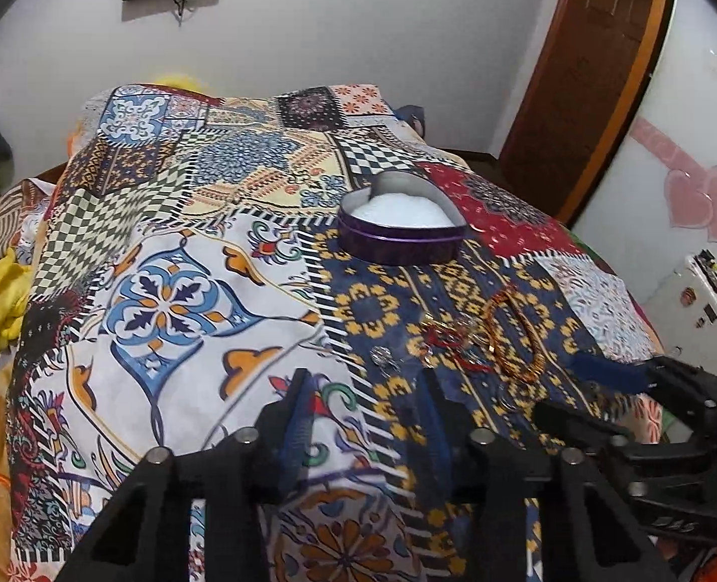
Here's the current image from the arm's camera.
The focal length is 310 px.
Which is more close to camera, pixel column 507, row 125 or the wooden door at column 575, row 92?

The wooden door at column 575, row 92.

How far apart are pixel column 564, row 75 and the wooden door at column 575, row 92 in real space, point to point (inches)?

5.8 inches.

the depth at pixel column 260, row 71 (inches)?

41.4 inches.

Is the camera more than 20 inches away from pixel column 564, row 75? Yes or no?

Yes.

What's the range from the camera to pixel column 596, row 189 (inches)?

34.8 inches.

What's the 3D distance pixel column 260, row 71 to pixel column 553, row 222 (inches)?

51.9 inches.

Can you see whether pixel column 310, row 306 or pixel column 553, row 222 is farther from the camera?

Pixel column 553, row 222.

